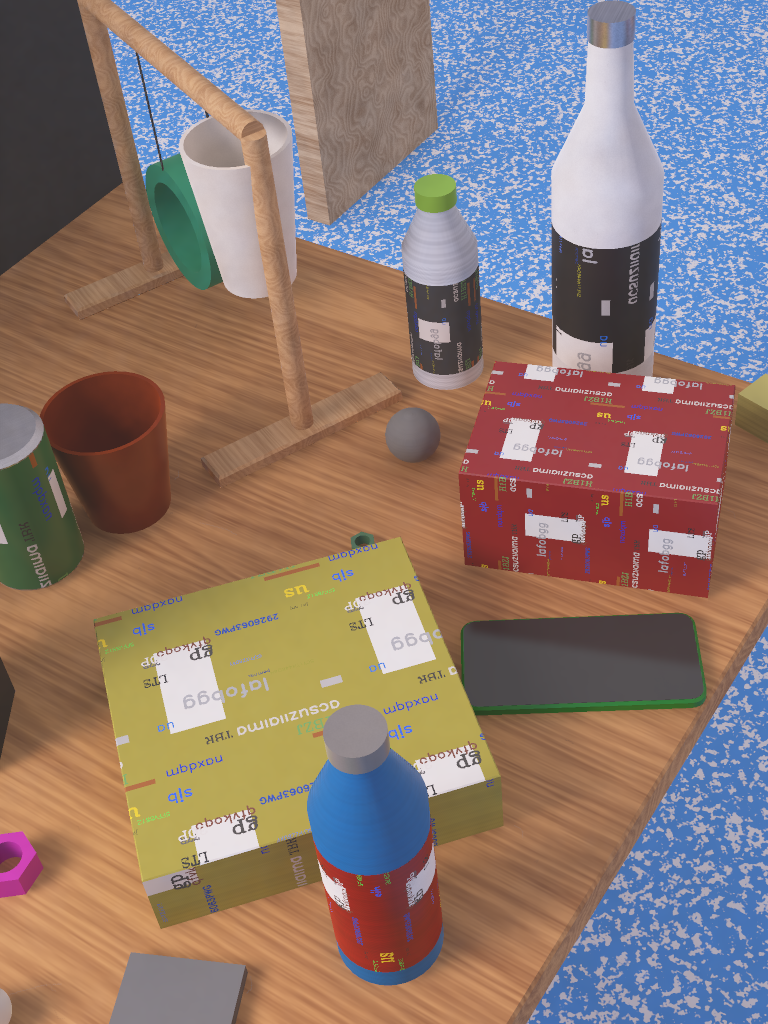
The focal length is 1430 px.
Tell me the distance between the camera and the point at (754, 609). (in metres)
Answer: 0.932
Tell me the distance between the camera and the cup at pixel (235, 197). (in metres)
Answer: 0.935
Tell me the distance between the camera and the ball at pixel (412, 435). (in metres)
Answer: 1.030
Tell me the distance between the camera and the bottle at pixel (442, 288). (in metres)
Answer: 1.045
Tell me the distance between the camera and the point at (383, 863). (in metres)
Answer: 0.685
Tell me the distance between the camera and the phone at pixel (582, 664). (in metres)
Answer: 0.903
Which one is more in the foreground, the point at (165, 276) or the point at (682, 409)?
Answer: point at (682, 409)
